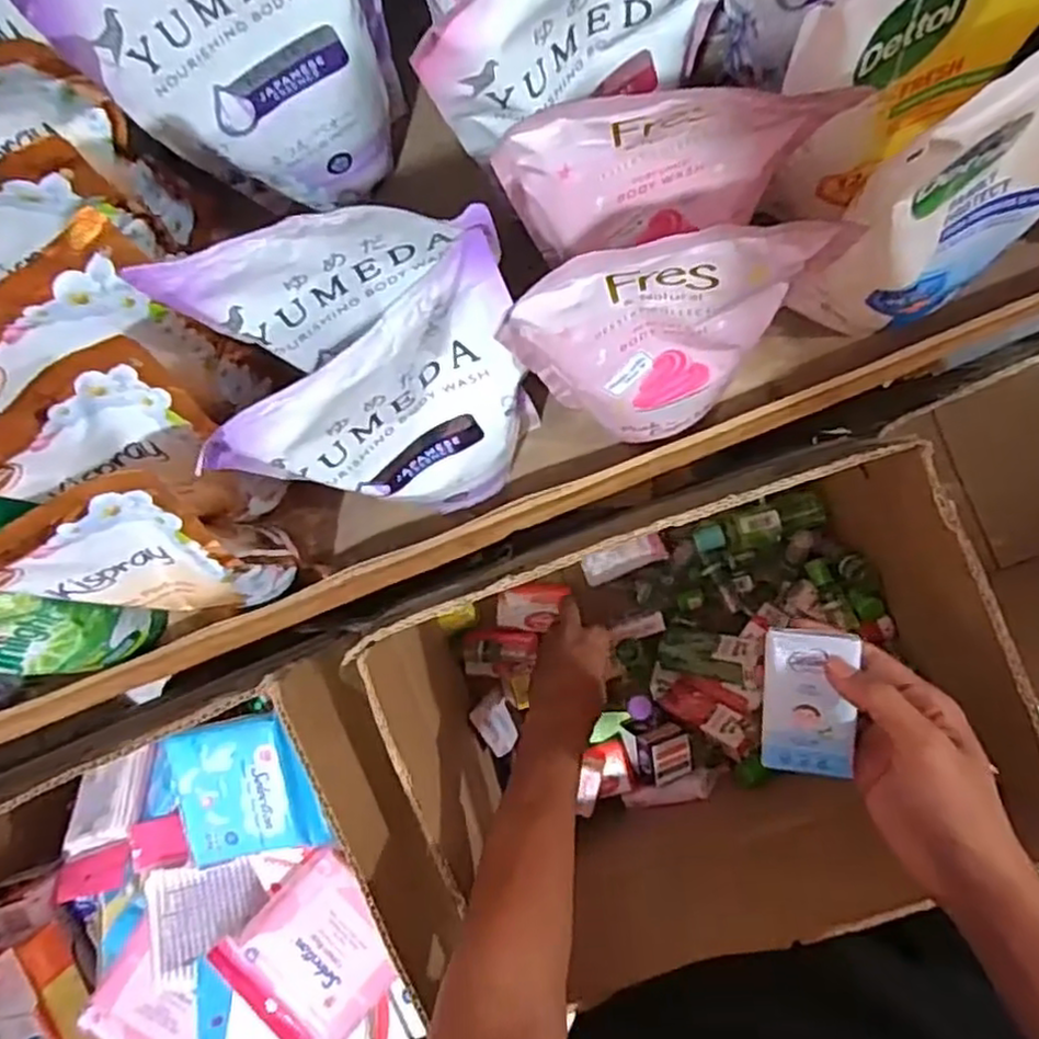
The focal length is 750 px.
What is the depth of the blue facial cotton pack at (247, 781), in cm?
50.2
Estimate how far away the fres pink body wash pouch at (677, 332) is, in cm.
33.6
